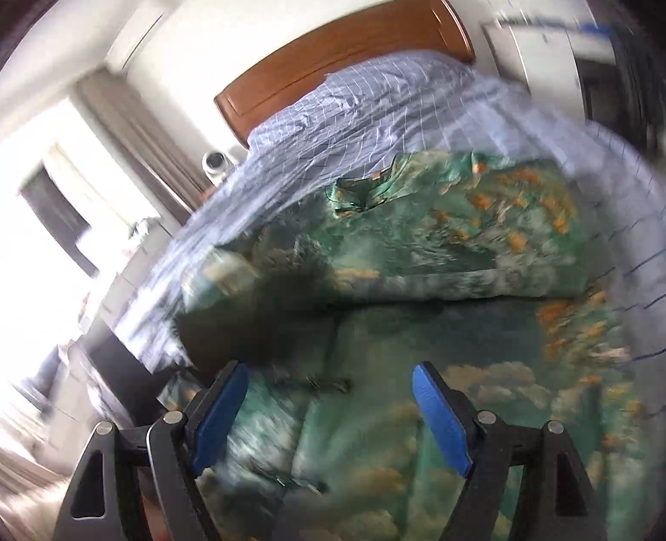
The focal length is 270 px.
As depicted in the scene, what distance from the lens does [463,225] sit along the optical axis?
0.23 metres

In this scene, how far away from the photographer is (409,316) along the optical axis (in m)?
0.22

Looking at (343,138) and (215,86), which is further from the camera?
(215,86)

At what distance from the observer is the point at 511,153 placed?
33.1 centimetres

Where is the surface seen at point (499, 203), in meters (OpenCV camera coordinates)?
(0.169, -0.071, 0.224)

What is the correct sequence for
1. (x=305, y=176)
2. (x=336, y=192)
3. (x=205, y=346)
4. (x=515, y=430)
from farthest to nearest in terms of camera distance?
1. (x=305, y=176)
2. (x=336, y=192)
3. (x=205, y=346)
4. (x=515, y=430)

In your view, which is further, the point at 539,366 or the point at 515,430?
the point at 539,366

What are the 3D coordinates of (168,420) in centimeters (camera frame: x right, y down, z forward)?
(-5.2, 4.6, 6.1)

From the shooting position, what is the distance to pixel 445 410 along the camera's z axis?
0.251ft

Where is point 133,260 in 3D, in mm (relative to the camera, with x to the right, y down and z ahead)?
(-1672, -117, 1762)

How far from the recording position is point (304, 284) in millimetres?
285

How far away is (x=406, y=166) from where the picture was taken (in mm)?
386

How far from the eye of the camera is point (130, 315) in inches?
27.32

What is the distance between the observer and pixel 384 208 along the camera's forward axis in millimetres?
309

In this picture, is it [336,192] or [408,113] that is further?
[408,113]

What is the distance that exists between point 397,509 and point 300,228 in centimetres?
39.9

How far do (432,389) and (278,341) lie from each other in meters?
0.21

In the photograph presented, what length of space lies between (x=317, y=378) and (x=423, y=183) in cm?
28.3

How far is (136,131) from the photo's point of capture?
5.378ft

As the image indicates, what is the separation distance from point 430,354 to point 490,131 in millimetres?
484

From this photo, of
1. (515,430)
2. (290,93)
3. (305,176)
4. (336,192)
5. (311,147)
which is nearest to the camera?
(515,430)

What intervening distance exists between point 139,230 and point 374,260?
251.4 centimetres

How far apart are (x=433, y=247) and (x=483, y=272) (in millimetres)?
57
